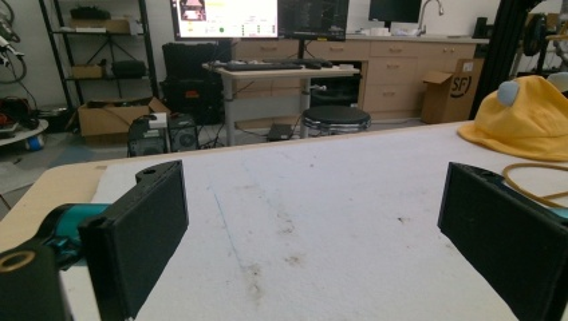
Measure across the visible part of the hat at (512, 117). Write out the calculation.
Actual size ≈ 13.0 cm
Endpoints: (512, 80), (512, 154)
Apparent size = 154 - 80 = 74 px
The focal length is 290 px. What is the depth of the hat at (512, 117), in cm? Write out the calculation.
Depth = focal length · actual size / apparent size = 290 · 13.0 / 74 = 50.9 cm
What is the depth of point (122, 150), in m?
2.20
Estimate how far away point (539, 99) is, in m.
0.50
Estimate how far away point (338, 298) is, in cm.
20.7
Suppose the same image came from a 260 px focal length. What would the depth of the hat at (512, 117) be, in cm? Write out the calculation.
Depth = focal length · actual size / apparent size = 260 · 13.0 / 74 = 45.7 cm
